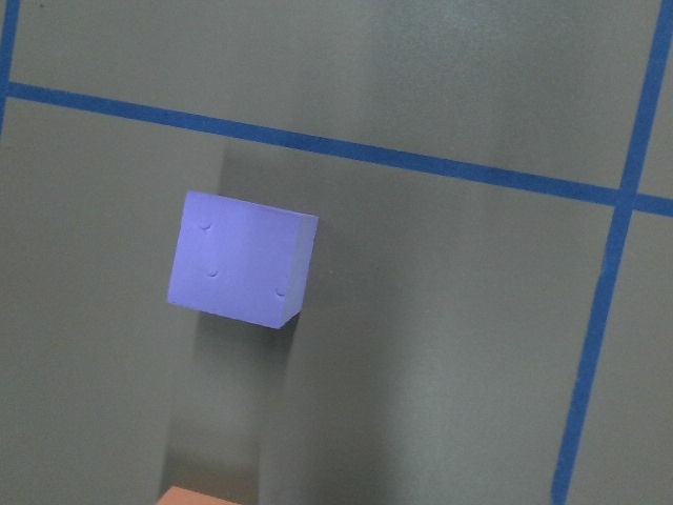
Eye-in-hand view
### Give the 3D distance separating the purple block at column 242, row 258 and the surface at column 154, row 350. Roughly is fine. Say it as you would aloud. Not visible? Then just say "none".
twelve centimetres

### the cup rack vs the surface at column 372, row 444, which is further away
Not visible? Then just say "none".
none

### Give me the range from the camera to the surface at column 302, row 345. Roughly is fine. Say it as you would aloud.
thirty-one centimetres

